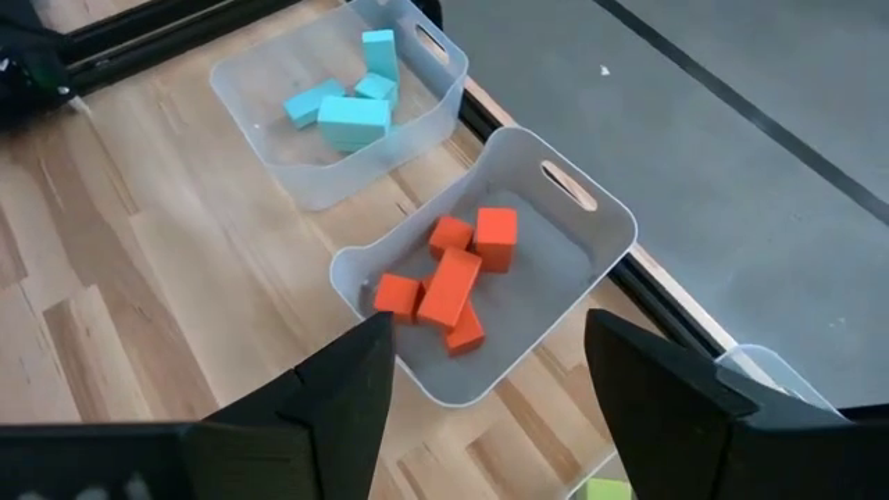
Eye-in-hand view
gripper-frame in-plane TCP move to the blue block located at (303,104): Left by 6.5 inches, then up by 1.4 inches
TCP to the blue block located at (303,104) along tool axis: 15.3 inches
